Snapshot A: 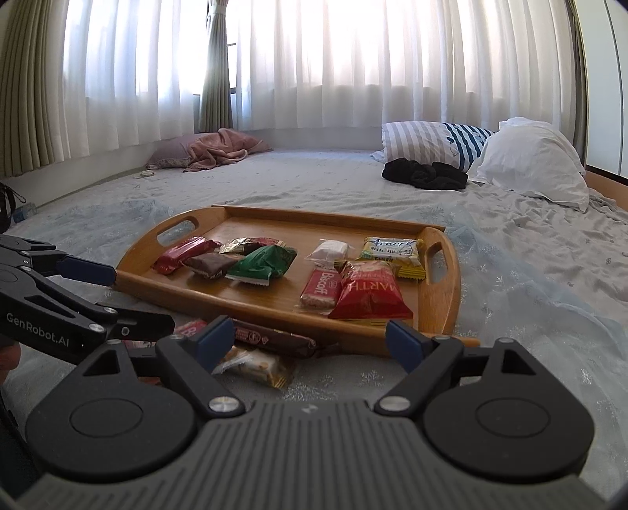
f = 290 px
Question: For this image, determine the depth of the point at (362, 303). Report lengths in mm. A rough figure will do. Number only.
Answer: 211

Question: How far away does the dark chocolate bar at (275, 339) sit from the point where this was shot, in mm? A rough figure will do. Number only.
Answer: 189

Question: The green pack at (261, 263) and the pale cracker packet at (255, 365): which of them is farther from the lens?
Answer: green pack

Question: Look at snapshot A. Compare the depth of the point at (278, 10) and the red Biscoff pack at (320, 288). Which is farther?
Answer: point at (278, 10)

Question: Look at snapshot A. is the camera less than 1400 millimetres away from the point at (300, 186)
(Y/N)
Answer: Y

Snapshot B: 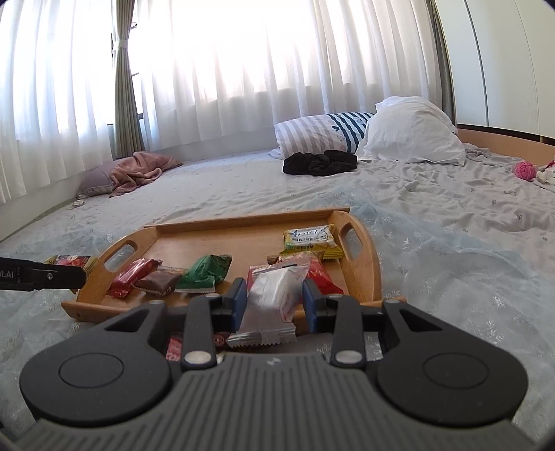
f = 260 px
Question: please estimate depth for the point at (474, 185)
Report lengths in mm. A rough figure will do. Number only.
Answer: 521

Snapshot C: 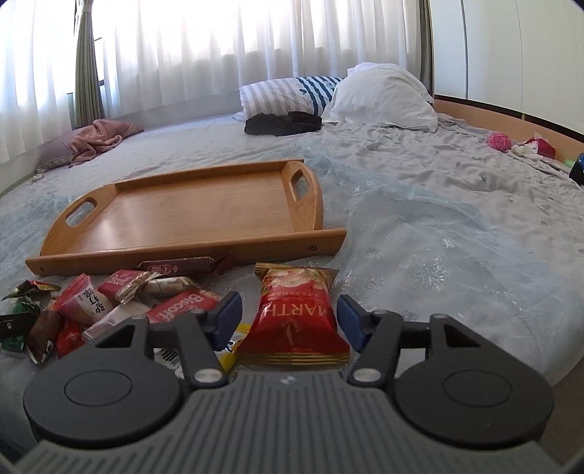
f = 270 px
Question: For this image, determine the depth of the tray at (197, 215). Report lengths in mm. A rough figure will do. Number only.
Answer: 326

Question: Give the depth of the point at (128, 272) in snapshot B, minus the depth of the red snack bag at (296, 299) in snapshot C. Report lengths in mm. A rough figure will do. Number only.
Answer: 138

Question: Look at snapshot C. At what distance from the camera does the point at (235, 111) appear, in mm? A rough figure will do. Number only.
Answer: 1617

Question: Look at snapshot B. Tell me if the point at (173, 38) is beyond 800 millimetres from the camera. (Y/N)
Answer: Y

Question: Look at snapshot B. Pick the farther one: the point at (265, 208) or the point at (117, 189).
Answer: point at (117, 189)

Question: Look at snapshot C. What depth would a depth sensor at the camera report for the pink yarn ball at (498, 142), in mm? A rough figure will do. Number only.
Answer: 614

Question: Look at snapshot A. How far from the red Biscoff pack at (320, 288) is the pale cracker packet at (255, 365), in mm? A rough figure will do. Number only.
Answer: 104

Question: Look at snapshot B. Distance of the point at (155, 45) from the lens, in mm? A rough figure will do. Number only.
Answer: 1423

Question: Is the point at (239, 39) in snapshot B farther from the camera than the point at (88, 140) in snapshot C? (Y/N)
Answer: Y

